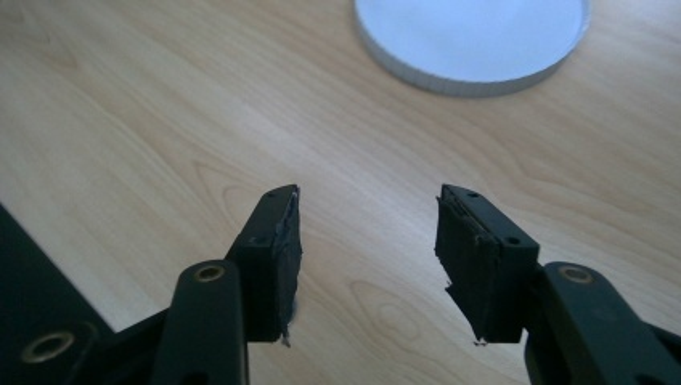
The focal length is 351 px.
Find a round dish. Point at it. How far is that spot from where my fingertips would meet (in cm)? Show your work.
Where the fingertips would meet: at (367, 212), depth ≈ 11.2 cm
Round dish: at (469, 37), depth ≈ 24.4 cm
Forward = object depth - fingertip depth = 24.4 - 11.2 = 13.2 cm
Right of the fingertips ≈ 8.2 cm
Down from the fingertips ≈ -11.5 cm
Straight-line distance = √(forward² + right² + down²) = √(13.2² + 8.2² + (-11.5)²) = 19.3 cm
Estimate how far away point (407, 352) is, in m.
0.18
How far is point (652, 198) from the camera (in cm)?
20.7
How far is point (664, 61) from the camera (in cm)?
24.4
